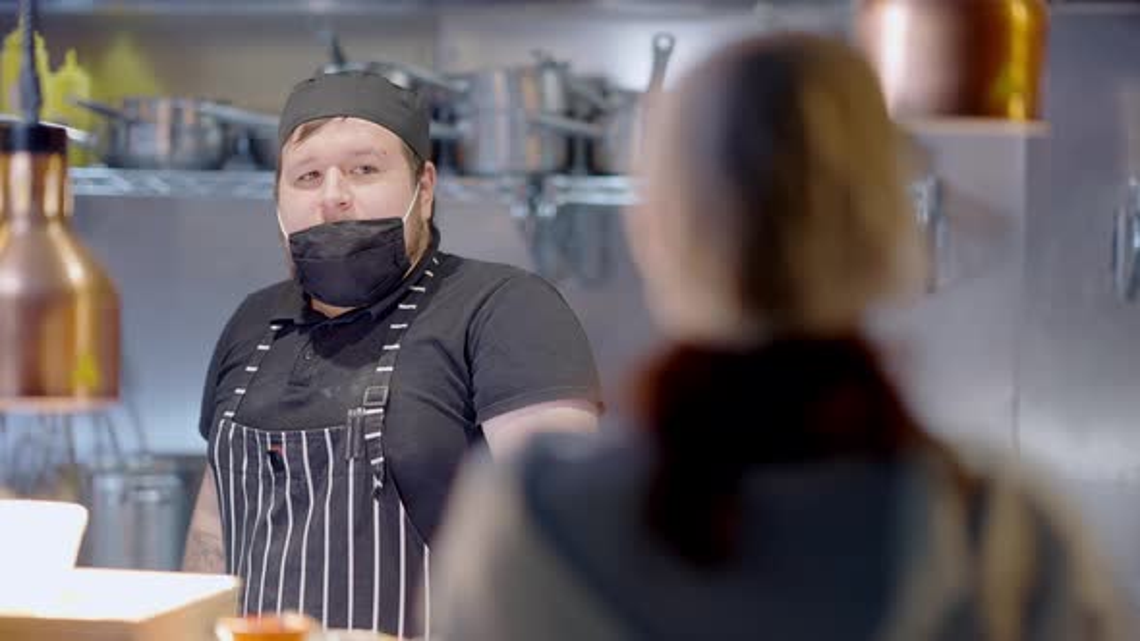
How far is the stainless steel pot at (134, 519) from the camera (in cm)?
318.4
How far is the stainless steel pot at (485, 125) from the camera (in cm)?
302.9
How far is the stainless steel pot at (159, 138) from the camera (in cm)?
310.7
